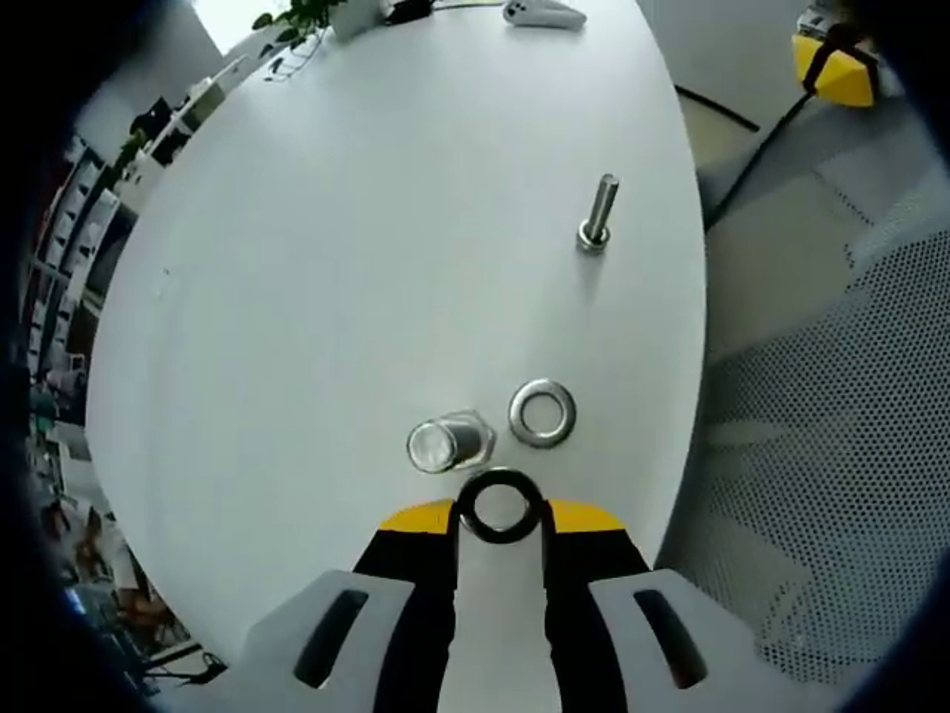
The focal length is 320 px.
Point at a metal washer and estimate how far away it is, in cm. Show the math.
Location: (542, 386)
Edges: (518, 438), (566, 389)
Span in the image = sqrt((566 - 518)^2 + (438 - 389)^2) = 69 px
Real span ≈ 3.8 cm
Depth = focal length * real span / span in the image = 320 * 3.8 / 69 = 17.6 cm
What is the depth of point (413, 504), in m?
0.167
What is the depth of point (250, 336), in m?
0.200
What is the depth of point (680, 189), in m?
0.198
